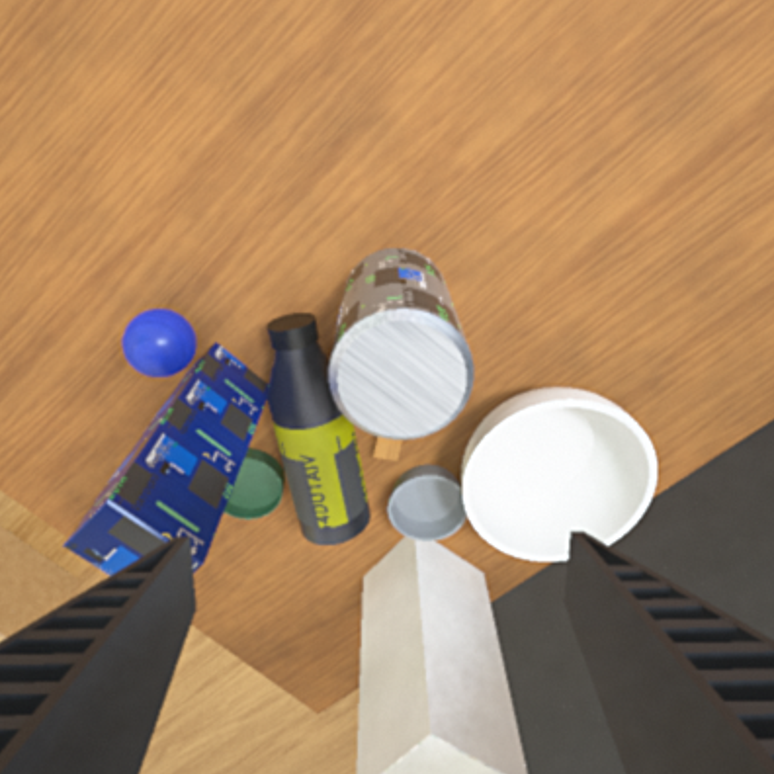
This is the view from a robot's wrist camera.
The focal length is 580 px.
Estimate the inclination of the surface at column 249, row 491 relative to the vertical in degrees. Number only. 90
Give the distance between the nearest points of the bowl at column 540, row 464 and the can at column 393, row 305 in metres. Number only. 0.057
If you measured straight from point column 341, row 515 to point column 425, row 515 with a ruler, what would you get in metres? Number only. 0.082
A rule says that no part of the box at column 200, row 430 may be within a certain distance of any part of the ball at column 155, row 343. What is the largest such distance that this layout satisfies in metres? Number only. 0.004
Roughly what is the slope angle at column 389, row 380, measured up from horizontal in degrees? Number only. 0
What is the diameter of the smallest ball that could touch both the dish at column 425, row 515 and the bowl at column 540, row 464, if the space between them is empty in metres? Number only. 0.006
